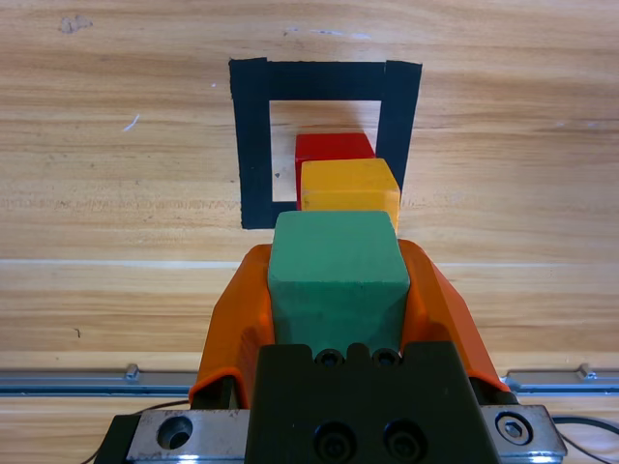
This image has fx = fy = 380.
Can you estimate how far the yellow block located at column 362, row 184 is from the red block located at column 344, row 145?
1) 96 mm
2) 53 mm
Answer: 2
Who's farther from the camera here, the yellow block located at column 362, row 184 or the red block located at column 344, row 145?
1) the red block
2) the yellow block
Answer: 1
